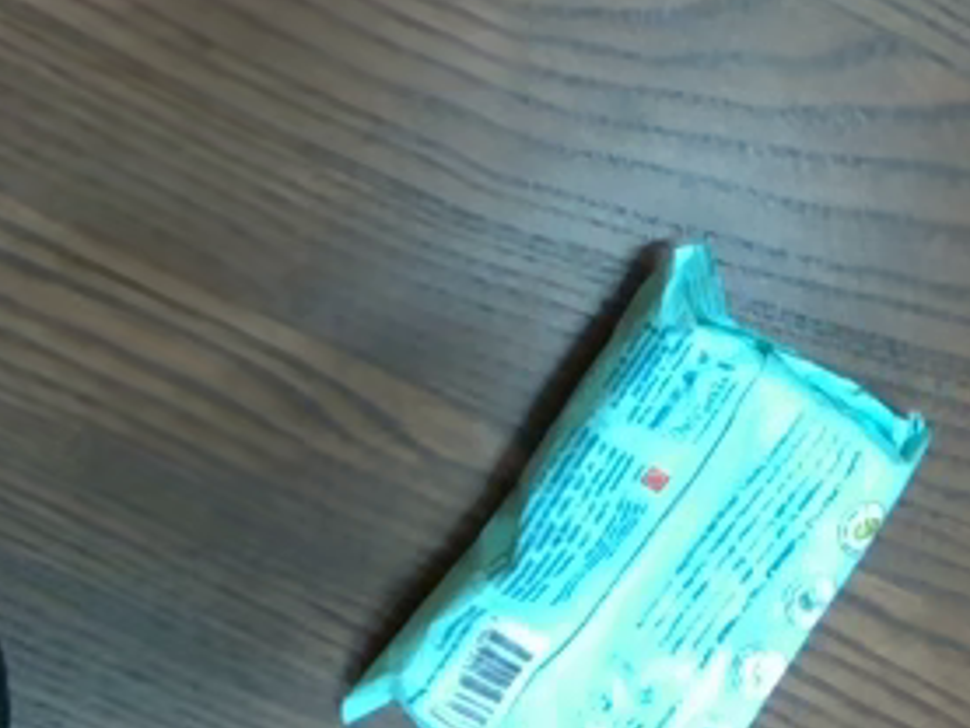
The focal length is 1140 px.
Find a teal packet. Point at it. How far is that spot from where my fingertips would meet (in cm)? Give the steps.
Where the fingertips would meet: pixel (520, 679), depth ~ 9.5 cm
Teal packet: pixel (586, 659), depth ~ 24.6 cm
Forward = object depth - fingertip depth = 24.6 - 9.5 = 15.1 cm
Right of the fingertips ~ 1.3 cm
Down from the fingertips ~ 4.9 cm
Total distance = sqrt(forward**2 + right**2 + down**2) = sqrt(15.1**2 + 1.3**2 + 4.9**2) = 15.9 cm
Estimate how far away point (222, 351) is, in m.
0.257
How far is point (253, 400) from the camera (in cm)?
25.8
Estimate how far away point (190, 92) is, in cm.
25.4
